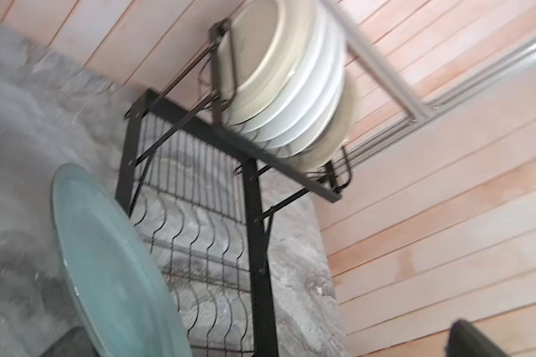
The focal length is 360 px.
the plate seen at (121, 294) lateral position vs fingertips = Left by 115 millimeters.
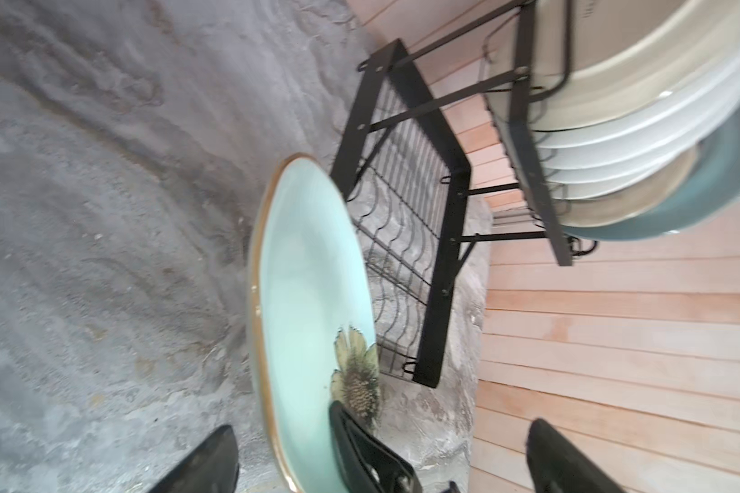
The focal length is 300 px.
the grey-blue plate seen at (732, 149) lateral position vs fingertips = Right by 350 millimeters.
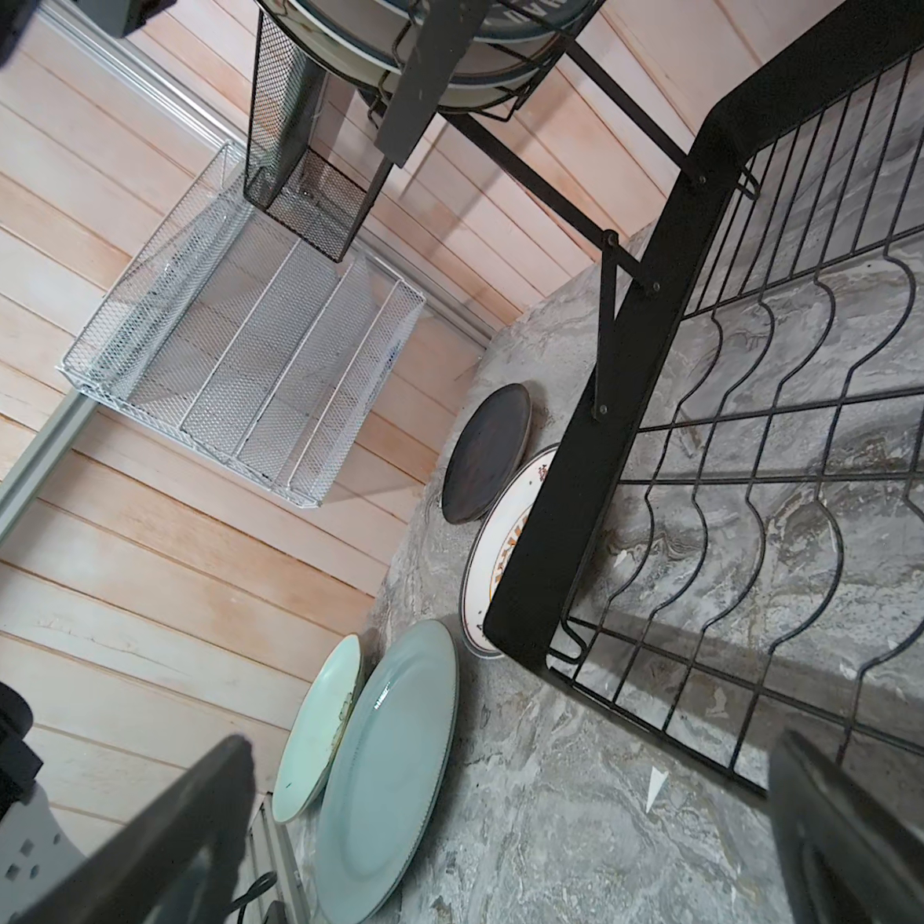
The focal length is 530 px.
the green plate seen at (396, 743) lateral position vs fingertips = Left by 97 millimeters.
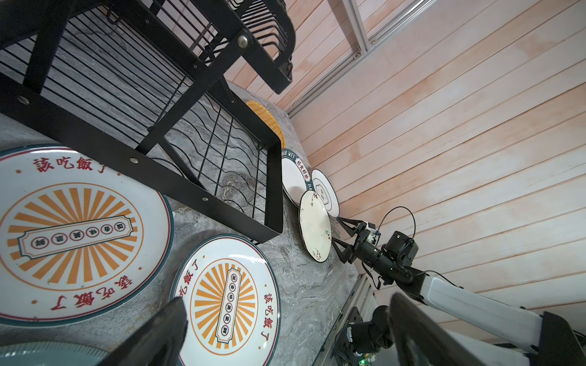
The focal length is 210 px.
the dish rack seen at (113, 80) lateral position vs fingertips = Left by 277 millimeters.
